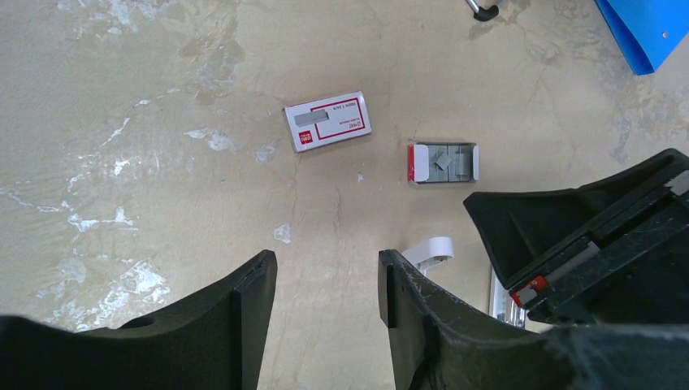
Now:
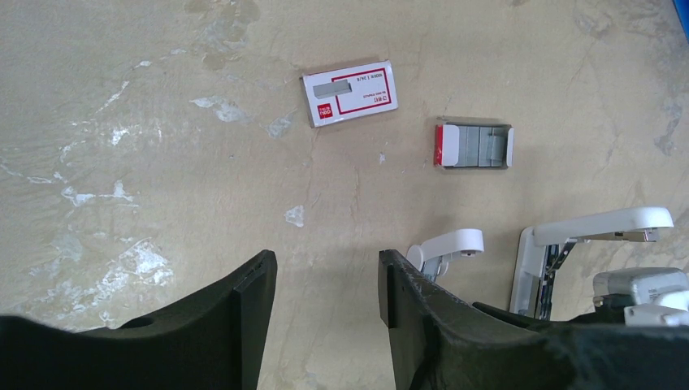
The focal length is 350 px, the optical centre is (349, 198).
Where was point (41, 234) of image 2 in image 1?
[48, 258]
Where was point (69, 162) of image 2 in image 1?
[75, 191]
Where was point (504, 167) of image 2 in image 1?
[472, 181]
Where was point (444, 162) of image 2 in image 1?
[416, 178]
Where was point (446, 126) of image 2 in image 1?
[416, 145]
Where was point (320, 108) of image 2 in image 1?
[301, 135]
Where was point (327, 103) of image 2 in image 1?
[307, 130]
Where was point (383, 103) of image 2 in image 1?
[358, 128]
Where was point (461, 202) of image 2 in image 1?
[436, 215]
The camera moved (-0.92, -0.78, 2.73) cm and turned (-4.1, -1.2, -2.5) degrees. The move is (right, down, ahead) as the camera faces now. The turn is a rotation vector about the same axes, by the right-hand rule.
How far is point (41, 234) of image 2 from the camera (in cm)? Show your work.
Same point in image 1: (48, 258)
Lens distortion: small
Without the rotation = (48, 258) rotated by (4.1, 1.2, 2.5) degrees = (61, 219)
Shift in x = 61 - 41 = 20 px
Pixels from centre = 61 - 349 = -288 px
Depth = (focal length * move right - pixels from centre * move ahead) / shift = (350 * (-0.92) - (-288) * 2.73) / 20 = (-322 - (-786.24)) / 20 = 464.24 / 20 = 23.2 cm
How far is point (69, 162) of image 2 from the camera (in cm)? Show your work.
Same point in image 1: (75, 191)
Lens distortion: small
Without the rotation = (75, 191) rotated by (4.1, 1.2, 2.5) degrees = (86, 155)
Shift in x = 86 - 69 = 17 px
Pixels from centre = 86 - 349 = -263 px
Depth = (focal length * move right - pixels from centre * move ahead) / shift = (350 * (-0.92) - (-263) * 2.73) / 17 = (-322 - (-717.99)) / 17 = 395.99 / 17 = 23.3 cm
